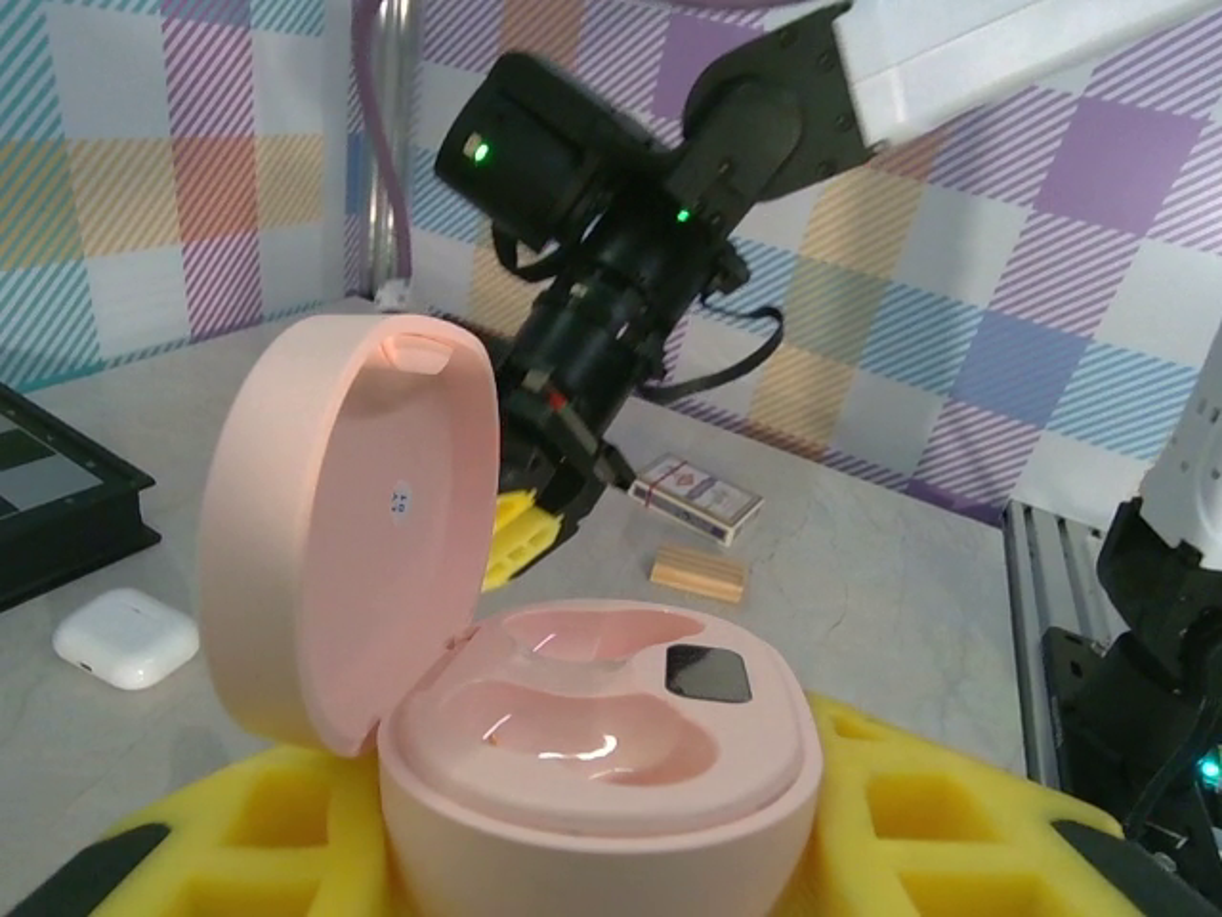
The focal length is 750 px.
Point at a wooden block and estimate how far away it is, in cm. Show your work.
Pixel: (680, 568)
Opposite edges: (655, 562), (744, 584)
Size in the image = √((744 - 655)² + (584 - 562)²) = 92 px
True size ≈ 5.9 cm
Distance = focal length × true size / size in the image = 750 × 5.9 / 92 = 48.1 cm
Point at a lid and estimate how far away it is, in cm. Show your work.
Pixel: (350, 495)
Opposite edges: (296, 744), (393, 315)
Size in the image = √((393 - 296)² + (744 - 315)²) = 440 px
True size ≈ 3.6 cm
Distance = focal length × true size / size in the image = 750 × 3.6 / 440 = 6.1 cm
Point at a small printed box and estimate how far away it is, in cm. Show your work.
Pixel: (676, 488)
Opposite edges: (642, 471), (744, 522)
Size in the image = √((744 - 642)² + (522 - 471)²) = 114 px
True size ≈ 8.7 cm
Distance = focal length × true size / size in the image = 750 × 8.7 / 114 = 57.2 cm
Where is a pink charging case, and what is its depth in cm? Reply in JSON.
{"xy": [592, 759], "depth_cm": 5.9}
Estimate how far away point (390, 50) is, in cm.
77.5
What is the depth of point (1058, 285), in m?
0.635
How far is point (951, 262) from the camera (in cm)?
66.3
